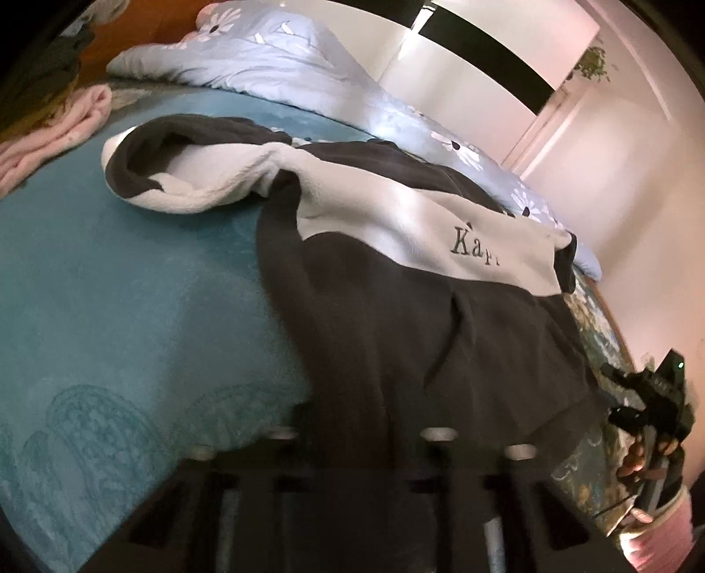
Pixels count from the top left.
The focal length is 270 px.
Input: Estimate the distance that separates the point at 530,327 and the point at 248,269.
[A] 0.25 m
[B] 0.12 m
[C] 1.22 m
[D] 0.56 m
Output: A
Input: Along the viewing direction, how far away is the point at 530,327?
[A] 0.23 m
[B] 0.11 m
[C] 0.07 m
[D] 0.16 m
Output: A
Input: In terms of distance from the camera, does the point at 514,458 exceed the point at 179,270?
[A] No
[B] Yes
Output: A
